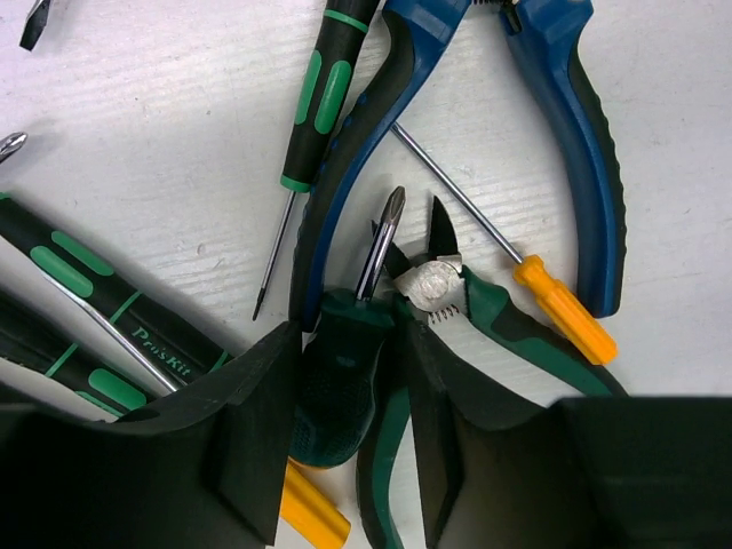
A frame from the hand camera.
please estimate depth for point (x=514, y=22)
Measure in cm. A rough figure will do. 12
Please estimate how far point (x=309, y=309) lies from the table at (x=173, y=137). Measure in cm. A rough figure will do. 7
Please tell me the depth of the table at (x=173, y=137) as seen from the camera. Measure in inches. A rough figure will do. 5
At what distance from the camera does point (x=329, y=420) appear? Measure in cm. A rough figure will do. 13
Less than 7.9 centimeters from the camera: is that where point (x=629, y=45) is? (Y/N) N
